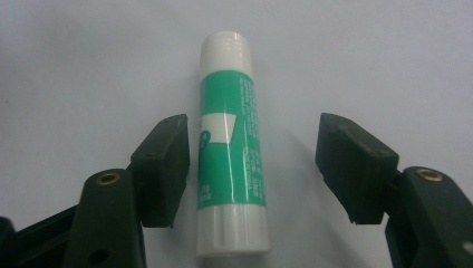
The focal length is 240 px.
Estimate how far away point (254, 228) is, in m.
0.075
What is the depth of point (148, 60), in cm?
14.2
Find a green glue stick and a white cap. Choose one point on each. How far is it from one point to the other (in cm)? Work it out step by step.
Green glue stick: at (232, 229), depth ≈ 7.3 cm
White cap: at (225, 54), depth ≈ 10.8 cm
Difference across the image ≈ 6.4 cm
Depth difference = 10.8 − 7.3 = 3.5 cm
Total distance = √(difference across the image² + depth difference²) = √(6.4² + 3.5²) = 7.3 cm
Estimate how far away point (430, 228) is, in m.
0.050
